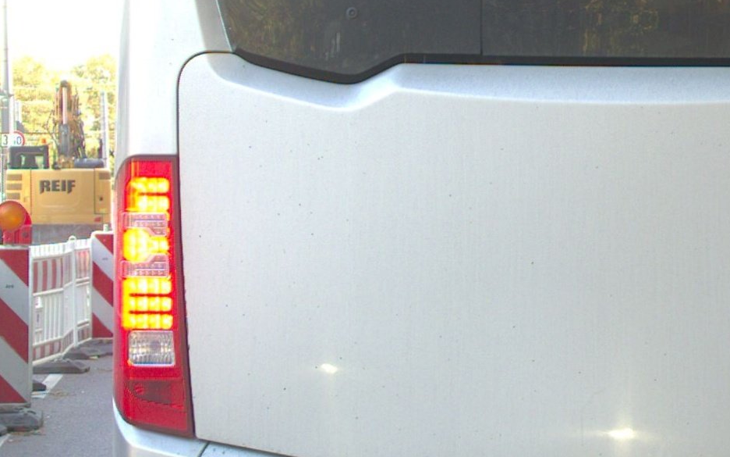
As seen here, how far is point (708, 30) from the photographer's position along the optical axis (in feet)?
21.2

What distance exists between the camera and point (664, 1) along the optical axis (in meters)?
6.45

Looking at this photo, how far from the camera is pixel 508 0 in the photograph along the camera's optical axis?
6.42 metres

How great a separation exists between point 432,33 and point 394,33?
94 millimetres

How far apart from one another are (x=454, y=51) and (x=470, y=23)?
8 centimetres

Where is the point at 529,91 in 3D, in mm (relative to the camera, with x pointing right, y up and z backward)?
(400, 330, -6461)

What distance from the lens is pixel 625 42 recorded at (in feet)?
21.1

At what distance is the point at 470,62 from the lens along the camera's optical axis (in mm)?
6462

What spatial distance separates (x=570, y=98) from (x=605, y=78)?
0.10m

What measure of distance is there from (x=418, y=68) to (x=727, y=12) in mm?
767

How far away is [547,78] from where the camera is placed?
21.2 feet

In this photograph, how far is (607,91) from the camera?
641cm

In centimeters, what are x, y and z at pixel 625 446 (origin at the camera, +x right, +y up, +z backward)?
(63, -53, -647)

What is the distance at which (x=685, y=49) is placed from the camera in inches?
253

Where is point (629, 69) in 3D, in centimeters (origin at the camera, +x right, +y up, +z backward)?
(64, 38, -642)

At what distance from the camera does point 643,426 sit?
6432 millimetres
